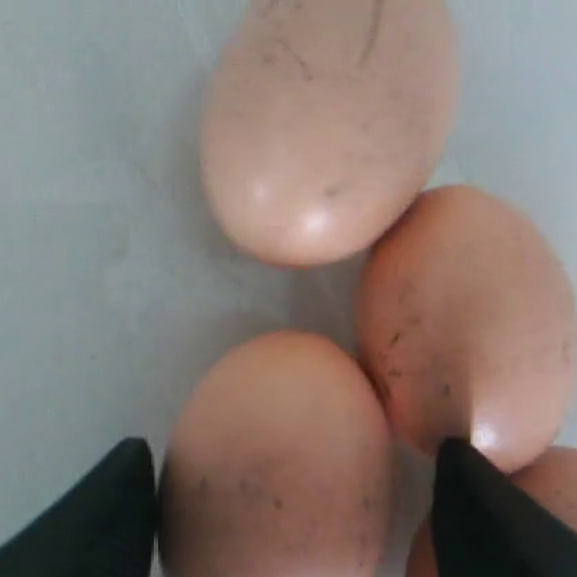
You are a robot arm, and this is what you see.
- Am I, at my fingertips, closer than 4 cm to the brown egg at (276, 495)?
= Yes.
